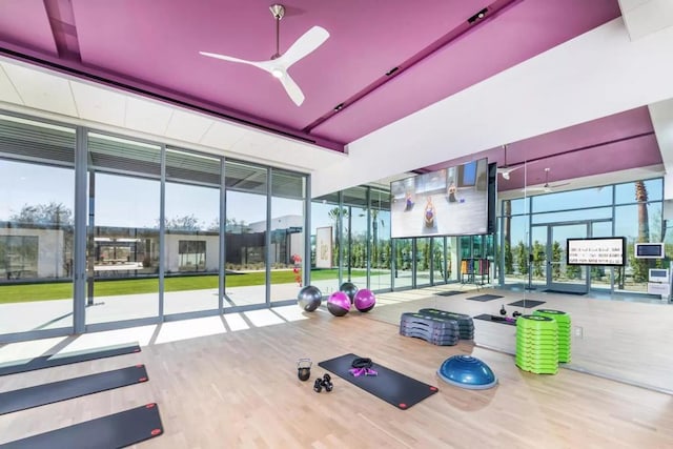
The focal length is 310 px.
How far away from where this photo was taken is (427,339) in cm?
482

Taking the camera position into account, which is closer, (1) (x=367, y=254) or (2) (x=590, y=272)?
(2) (x=590, y=272)

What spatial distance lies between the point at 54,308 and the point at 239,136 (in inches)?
166

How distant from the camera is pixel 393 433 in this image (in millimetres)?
2441

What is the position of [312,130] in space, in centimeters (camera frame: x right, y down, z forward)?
(-48, -189, 623)

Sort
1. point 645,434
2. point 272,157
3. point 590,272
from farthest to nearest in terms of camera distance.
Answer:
point 272,157 → point 590,272 → point 645,434

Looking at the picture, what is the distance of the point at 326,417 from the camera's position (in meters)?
2.68

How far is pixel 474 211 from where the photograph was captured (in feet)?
15.7

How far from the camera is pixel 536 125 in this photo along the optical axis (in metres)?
3.81

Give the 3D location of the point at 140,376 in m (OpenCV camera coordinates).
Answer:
(-2.22, 1.73, 3.50)

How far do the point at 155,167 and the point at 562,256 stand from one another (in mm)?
7287

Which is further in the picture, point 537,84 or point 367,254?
point 367,254

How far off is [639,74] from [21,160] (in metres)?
8.16

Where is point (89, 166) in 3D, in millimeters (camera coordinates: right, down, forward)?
(-4277, -1003, 5367)

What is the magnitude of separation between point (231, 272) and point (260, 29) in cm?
497

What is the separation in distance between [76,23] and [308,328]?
202 inches

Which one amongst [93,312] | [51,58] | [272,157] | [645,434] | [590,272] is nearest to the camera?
[645,434]

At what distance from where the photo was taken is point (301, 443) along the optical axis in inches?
91.8

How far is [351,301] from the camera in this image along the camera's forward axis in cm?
688

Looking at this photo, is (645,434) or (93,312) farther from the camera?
(93,312)

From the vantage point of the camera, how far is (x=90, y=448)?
89.1 inches

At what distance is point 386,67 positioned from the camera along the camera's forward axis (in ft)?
13.1

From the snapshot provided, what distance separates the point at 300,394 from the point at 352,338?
1.99 metres
